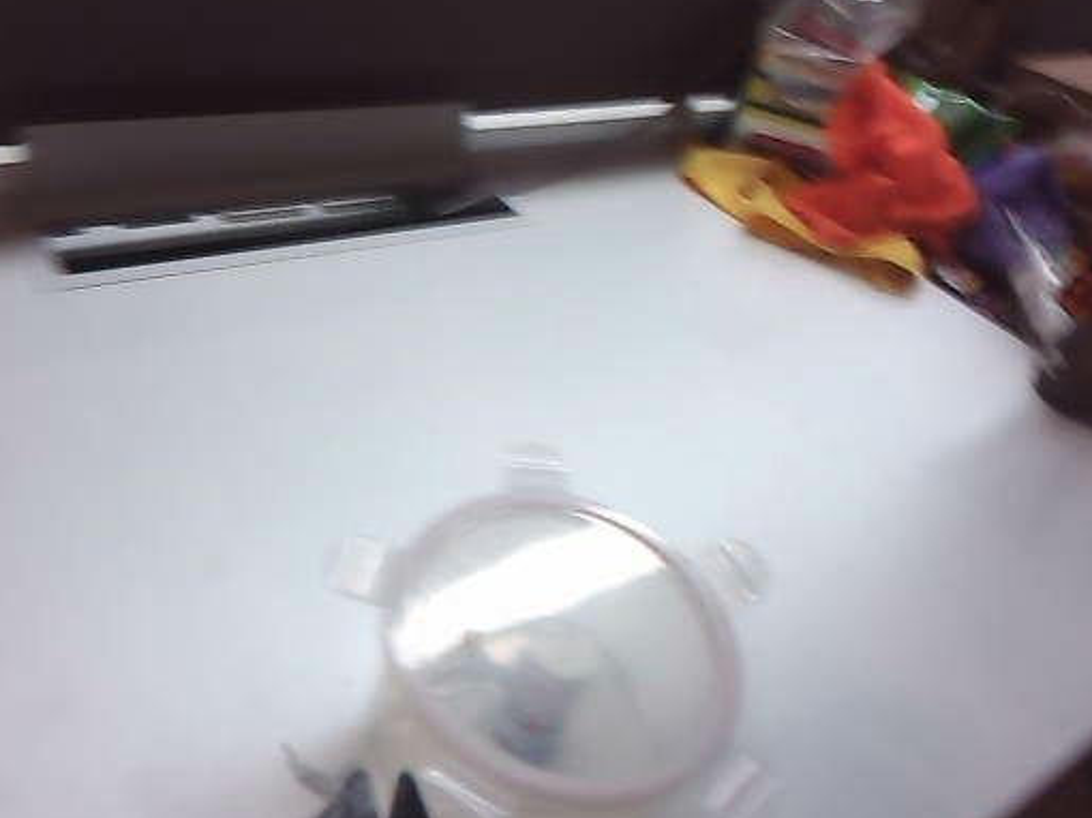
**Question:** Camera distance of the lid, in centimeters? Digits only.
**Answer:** 46.6

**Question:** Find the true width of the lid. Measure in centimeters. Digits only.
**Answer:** 14.6

